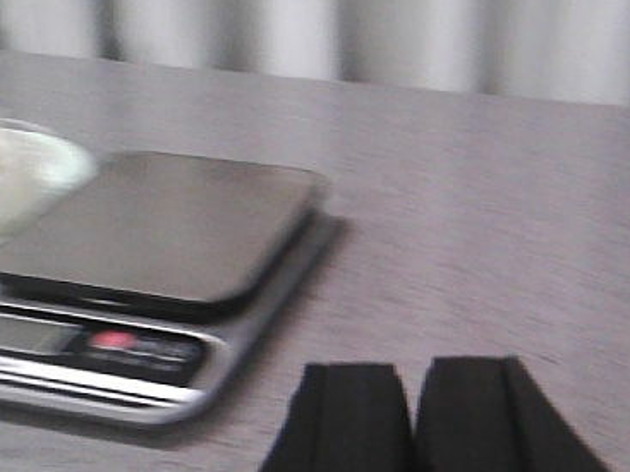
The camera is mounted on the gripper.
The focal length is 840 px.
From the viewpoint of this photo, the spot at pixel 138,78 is 76 cm away.
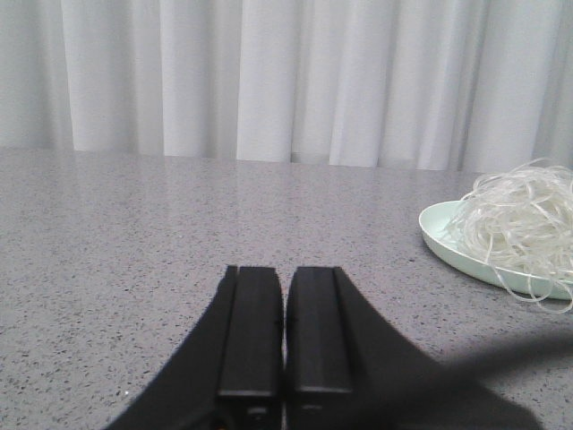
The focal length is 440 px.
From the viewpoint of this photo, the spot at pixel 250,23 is 66 cm away.
